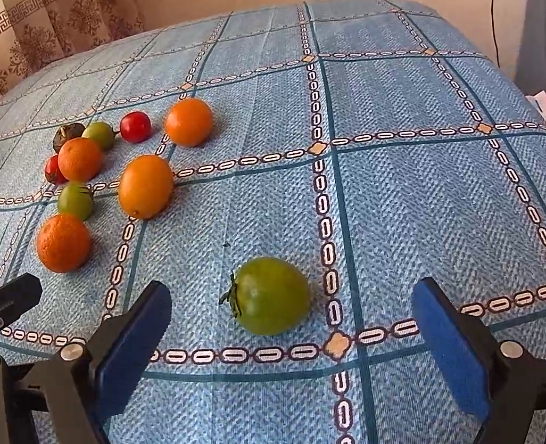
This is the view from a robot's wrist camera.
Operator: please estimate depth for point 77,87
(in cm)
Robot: 37.8 cm
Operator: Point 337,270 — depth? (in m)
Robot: 0.161 m
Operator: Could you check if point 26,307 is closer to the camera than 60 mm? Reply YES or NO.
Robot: NO
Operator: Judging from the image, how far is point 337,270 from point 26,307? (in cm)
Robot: 16.8 cm
